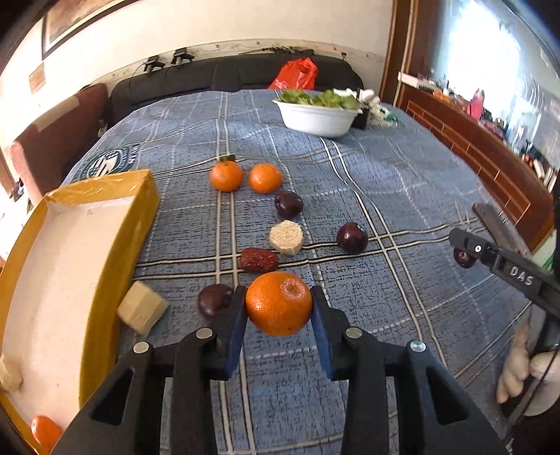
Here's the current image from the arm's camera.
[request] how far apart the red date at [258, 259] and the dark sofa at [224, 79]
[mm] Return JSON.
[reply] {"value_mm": 1427}
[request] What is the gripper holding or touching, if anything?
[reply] A round orange fruit
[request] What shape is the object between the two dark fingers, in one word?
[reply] Round
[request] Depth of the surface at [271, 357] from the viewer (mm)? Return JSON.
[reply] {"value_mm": 129}
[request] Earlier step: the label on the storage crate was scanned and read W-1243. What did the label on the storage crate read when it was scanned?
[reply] The label on the storage crate read W-1243.
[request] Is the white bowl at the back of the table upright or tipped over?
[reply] The white bowl is upright.
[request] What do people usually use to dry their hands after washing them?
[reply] A towel
